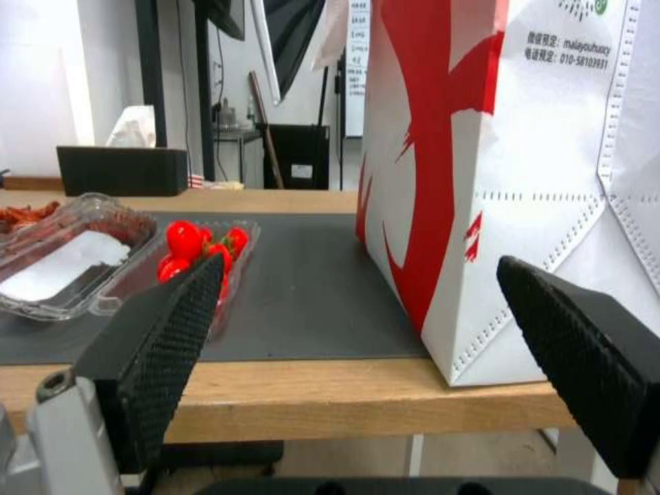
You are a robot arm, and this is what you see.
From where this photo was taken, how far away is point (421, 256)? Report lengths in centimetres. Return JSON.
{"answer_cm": 23.9}
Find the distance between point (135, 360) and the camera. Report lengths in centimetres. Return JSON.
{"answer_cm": 7.5}
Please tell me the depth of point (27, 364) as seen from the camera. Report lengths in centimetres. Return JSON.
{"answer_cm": 22.0}
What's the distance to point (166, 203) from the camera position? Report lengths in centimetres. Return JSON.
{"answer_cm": 66.4}
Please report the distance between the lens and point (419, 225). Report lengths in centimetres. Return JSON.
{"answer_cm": 24.3}
